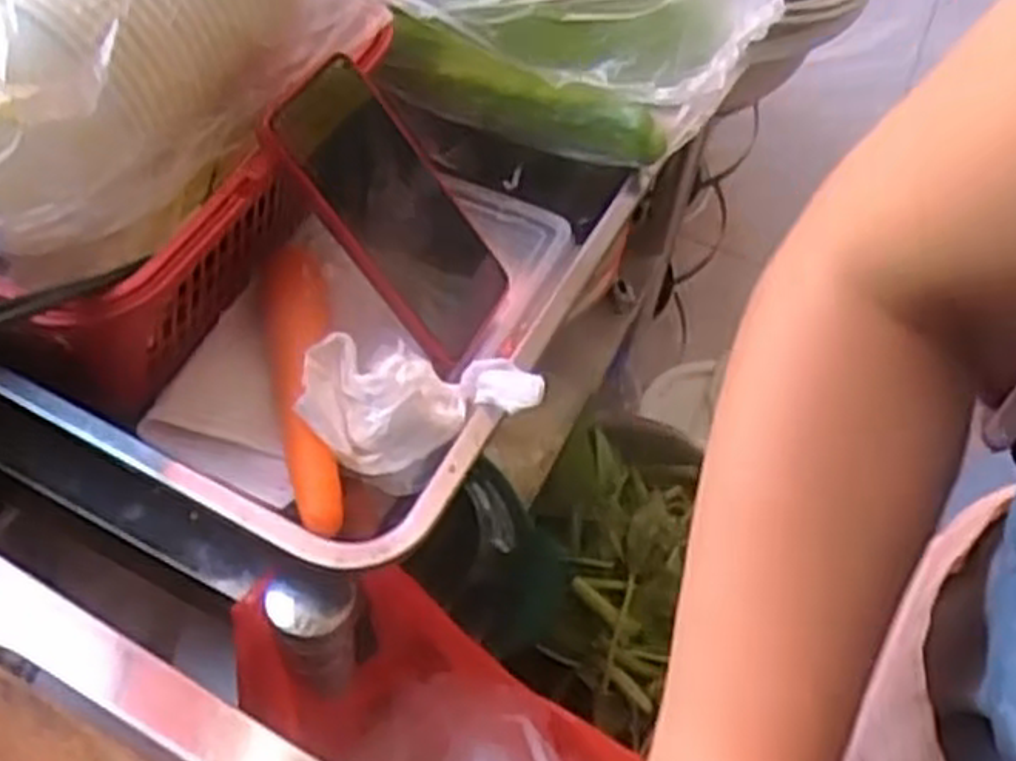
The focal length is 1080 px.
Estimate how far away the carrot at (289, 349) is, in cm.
52.5
